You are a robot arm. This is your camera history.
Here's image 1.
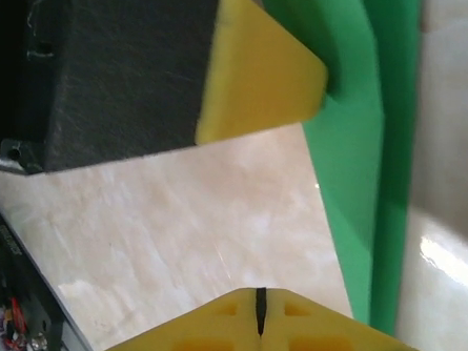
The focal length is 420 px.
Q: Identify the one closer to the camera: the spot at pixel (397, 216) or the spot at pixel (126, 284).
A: The spot at pixel (397, 216)
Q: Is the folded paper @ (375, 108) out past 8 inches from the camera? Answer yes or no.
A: No
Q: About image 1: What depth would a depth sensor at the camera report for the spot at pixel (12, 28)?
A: Approx. 3.7 inches
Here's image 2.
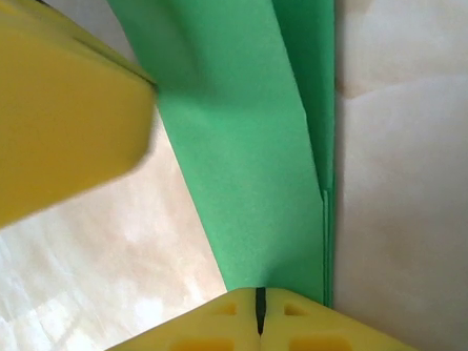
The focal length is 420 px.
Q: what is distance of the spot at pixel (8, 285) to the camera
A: Approx. 7.5 inches
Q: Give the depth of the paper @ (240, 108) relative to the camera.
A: Approx. 3.5 inches
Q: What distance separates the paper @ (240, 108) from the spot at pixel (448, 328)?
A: Approx. 2.3 inches
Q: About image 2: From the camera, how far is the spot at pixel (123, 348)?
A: Approx. 2.7 inches
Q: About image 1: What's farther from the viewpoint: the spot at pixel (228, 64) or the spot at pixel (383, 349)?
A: The spot at pixel (228, 64)
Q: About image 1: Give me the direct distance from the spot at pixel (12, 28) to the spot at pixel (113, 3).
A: Approx. 1.1 inches
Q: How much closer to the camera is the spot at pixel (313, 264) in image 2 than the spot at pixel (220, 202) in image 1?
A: 3.4 inches
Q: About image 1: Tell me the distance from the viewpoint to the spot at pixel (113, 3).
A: Approx. 3.3 inches
